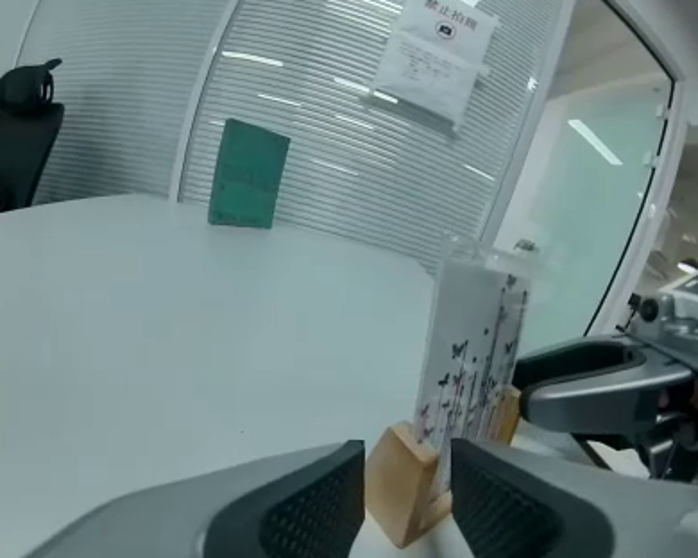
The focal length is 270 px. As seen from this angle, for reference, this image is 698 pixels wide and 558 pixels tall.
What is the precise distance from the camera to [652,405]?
7.3 centimetres

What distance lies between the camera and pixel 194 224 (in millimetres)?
648

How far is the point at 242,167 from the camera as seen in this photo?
68.0 centimetres

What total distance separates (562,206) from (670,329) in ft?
6.466

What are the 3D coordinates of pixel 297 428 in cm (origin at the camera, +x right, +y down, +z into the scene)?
(-4.0, 10.4, 17.8)

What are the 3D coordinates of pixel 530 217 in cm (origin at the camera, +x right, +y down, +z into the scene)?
(137.8, -52.3, 178.3)

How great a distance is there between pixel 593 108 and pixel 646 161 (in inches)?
25.39

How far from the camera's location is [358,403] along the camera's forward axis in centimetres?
21.5

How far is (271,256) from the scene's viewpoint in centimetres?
55.2

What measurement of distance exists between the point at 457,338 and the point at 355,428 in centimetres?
12.7

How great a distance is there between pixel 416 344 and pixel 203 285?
29.2cm

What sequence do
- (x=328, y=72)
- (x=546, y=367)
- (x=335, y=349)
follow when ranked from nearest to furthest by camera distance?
(x=546, y=367), (x=335, y=349), (x=328, y=72)

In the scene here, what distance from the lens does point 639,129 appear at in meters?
0.954

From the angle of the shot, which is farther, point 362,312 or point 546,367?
point 362,312

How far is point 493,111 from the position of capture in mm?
844

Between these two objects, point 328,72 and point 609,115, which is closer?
point 328,72

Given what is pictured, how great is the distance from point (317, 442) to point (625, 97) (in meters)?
2.375

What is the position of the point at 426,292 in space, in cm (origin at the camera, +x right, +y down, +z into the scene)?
(16.9, 2.8, 57.5)

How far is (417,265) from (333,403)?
26.68 inches

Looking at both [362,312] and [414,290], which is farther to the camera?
[414,290]

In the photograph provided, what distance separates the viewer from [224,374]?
0.214 m

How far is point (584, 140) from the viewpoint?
4.426 feet

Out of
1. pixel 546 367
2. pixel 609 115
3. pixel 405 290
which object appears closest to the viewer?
pixel 546 367
